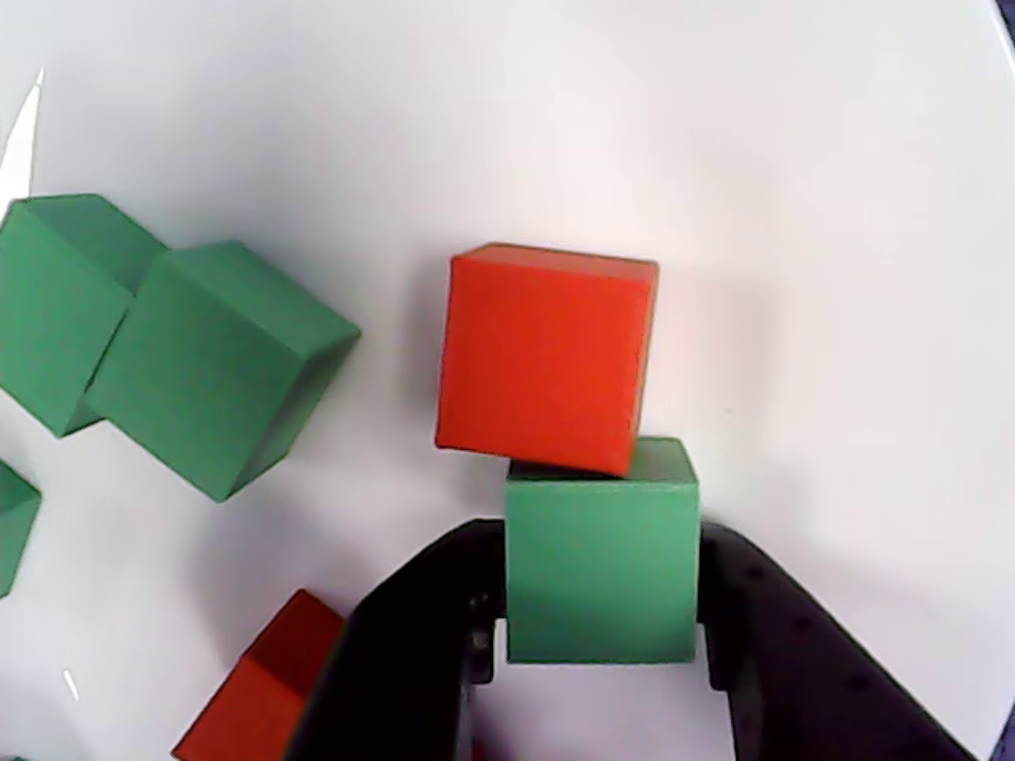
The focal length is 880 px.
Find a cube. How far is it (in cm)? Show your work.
Pixel: (600, 547)
Endpoints: (506, 550), (698, 550)
Size in pixels = 698 − 506 = 192 px
Actual size ≈ 1.9 cm
Distance = focal length × actual size ÷ size in pixels = 880 × 1.9 ÷ 192 = 8.7 cm
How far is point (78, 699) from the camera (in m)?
0.118
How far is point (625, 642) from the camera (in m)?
0.088
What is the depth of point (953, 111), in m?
0.095
